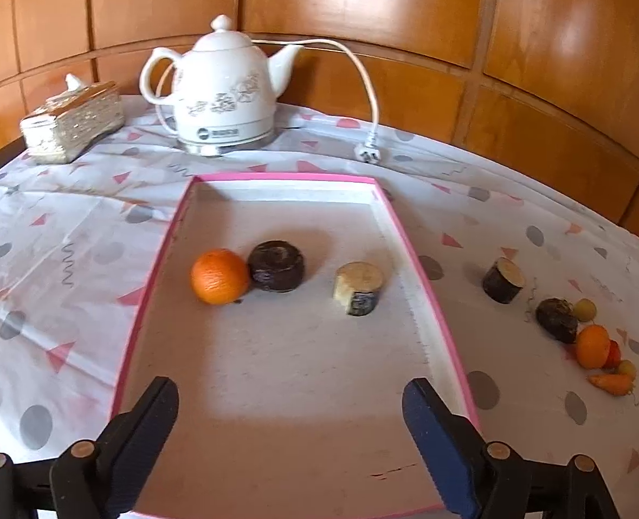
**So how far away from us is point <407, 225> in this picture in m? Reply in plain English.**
From the lens, point <407, 225> is about 0.333 m away.

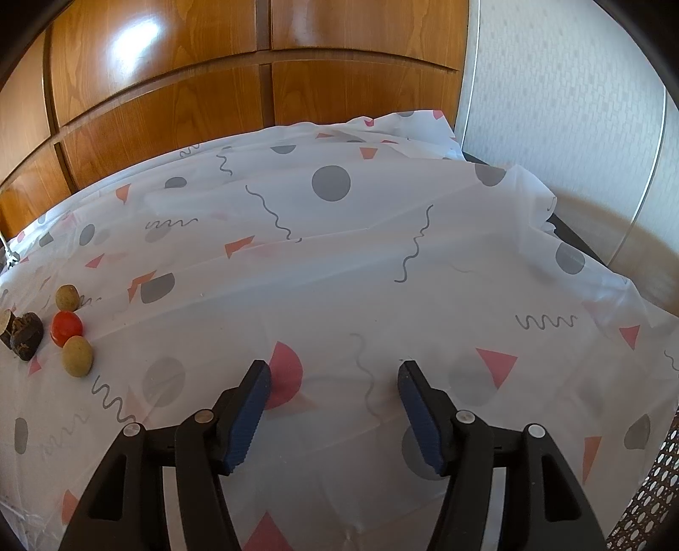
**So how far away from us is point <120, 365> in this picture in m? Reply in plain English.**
From the lens, point <120, 365> is about 0.116 m away.

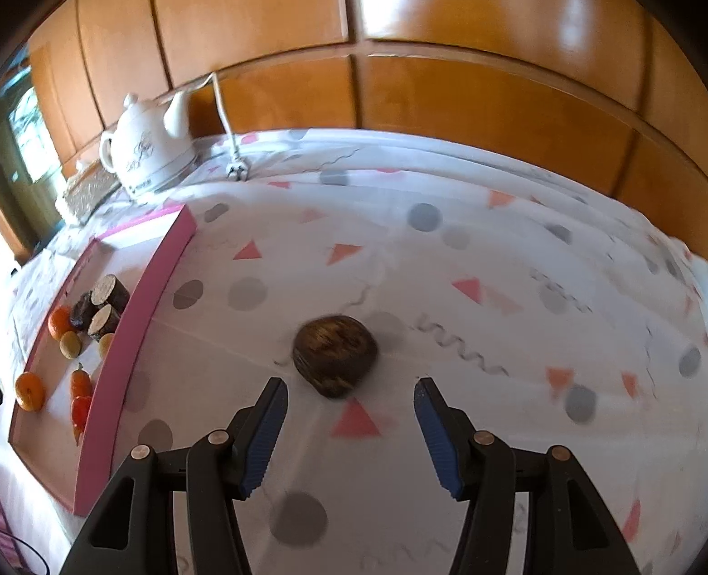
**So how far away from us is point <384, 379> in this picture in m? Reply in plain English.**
From the lens, point <384, 379> is about 0.154 m away.

